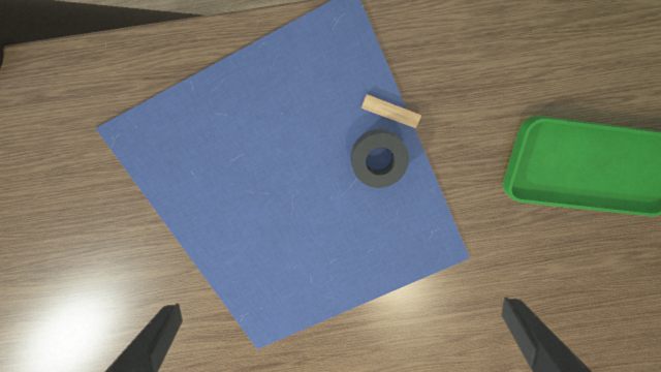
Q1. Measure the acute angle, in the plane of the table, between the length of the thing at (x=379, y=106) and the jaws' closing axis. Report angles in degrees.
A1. 22

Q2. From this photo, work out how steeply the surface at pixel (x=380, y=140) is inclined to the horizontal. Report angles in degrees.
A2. 1

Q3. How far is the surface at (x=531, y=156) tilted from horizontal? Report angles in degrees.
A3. 0

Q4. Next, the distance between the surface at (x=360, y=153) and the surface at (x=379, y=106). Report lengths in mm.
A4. 53

